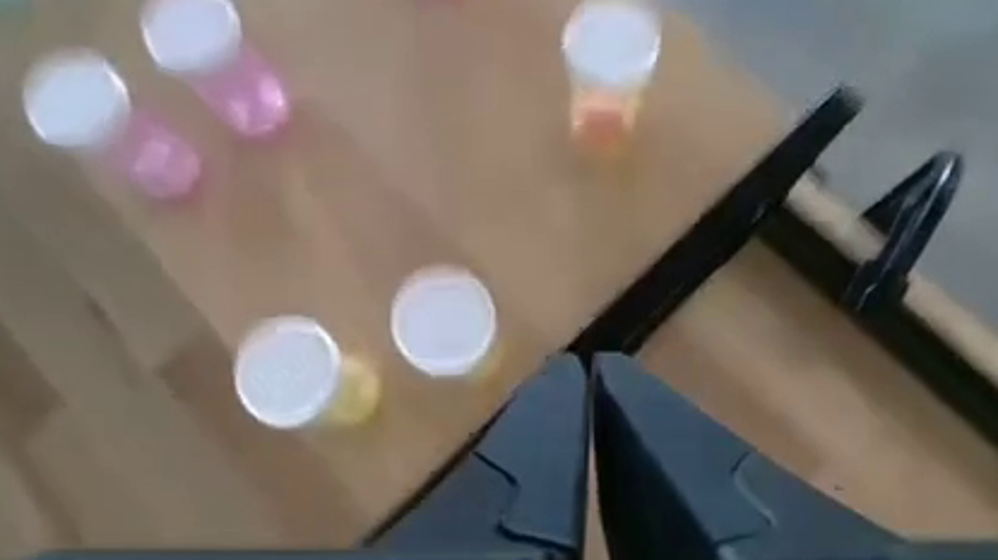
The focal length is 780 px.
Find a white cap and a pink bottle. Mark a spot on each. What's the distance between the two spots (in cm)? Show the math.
White cap: pixel (441, 311), depth ≈ 19.8 cm
Pink bottle: pixel (188, 20), depth ≈ 22.3 cm
Gap across the image ≈ 11.1 cm
Depth gap = 22.3 - 19.8 = 2.5 cm
Straight-line distance = sqrt(gap across the image^2 + depth gap^2) = sqrt(11.1^2 + 2.5^2) = 11.4 cm
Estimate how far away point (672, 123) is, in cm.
27.6
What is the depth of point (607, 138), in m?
0.26
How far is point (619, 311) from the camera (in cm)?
22.6
